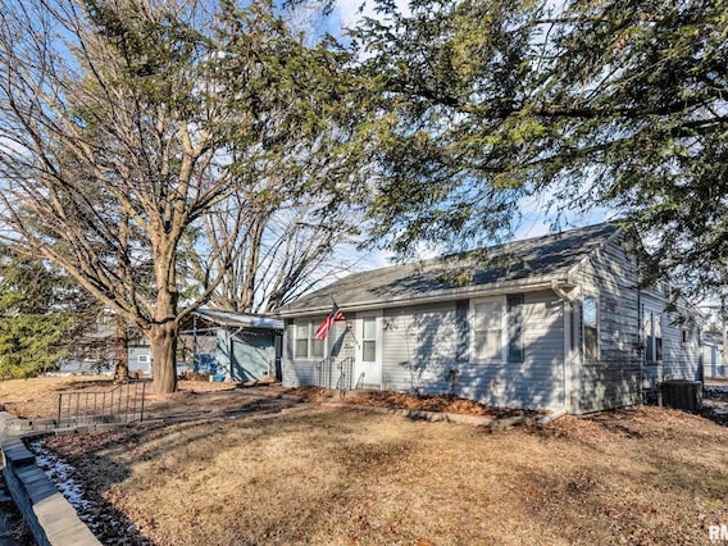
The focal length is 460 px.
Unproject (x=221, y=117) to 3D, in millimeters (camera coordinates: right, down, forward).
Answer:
(-2181, -2376, 7029)

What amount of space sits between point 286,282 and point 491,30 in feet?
72.9

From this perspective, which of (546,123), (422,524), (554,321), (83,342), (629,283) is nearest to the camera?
(422,524)

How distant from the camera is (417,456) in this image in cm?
613

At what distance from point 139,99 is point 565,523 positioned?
1042 centimetres

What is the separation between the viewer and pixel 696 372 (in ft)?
53.4

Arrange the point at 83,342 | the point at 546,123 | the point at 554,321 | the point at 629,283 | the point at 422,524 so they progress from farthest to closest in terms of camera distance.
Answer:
the point at 83,342 > the point at 629,283 > the point at 554,321 > the point at 546,123 > the point at 422,524

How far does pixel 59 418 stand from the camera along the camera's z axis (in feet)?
28.4

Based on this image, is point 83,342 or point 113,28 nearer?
point 113,28

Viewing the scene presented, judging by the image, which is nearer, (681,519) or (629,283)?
(681,519)

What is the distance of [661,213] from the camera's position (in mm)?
6909

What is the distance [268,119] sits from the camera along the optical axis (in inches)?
255

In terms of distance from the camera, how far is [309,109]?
207 inches

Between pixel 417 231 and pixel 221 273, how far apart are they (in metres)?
7.06

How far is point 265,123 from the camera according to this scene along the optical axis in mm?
6442

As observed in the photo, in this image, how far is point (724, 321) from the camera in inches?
441

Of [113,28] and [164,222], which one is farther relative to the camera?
[164,222]

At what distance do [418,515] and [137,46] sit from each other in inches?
249

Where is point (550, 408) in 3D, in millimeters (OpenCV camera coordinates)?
(3813, 2766, 9478)

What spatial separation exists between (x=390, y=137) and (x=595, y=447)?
17.9ft

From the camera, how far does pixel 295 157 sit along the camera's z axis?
253 inches

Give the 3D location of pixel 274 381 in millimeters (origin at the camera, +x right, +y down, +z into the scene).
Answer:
(-3709, 4508, 19188)

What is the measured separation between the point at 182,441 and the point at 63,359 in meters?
16.4
